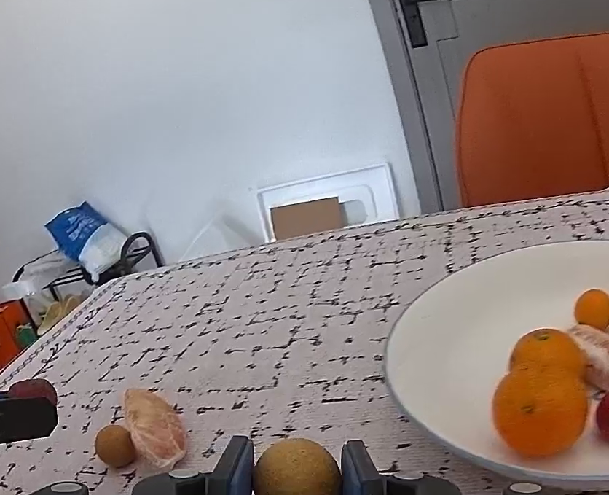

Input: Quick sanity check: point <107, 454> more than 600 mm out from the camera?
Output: No.
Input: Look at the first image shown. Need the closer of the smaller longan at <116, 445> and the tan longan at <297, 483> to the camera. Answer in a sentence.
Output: It looks like the tan longan is nearer.
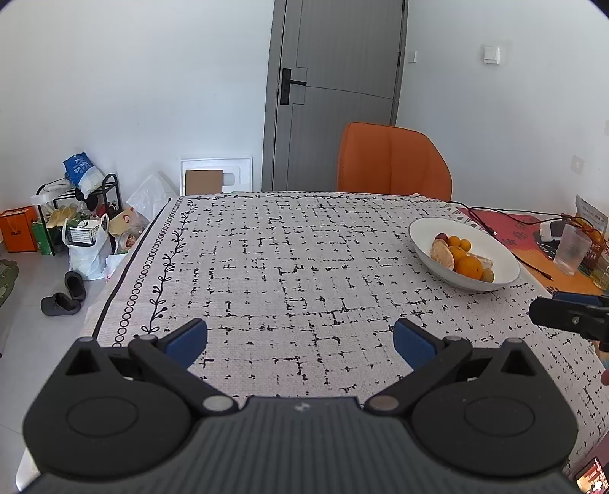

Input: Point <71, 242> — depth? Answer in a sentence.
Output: Point <71, 242> sits about 1283 mm away.
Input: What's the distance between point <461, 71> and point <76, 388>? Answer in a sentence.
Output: That's roughly 1617 mm.
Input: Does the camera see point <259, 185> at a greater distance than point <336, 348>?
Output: Yes.
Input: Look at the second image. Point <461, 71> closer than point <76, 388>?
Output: No.
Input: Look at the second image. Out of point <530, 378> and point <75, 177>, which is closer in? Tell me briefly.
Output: Should be point <530, 378>.
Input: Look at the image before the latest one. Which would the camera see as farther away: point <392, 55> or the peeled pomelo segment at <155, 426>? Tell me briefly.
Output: Looks like point <392, 55>.
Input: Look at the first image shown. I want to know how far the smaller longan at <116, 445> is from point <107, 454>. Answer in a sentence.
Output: My estimate is 9 mm.
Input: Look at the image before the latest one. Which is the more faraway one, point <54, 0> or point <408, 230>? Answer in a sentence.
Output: Point <54, 0>, it's more distant.
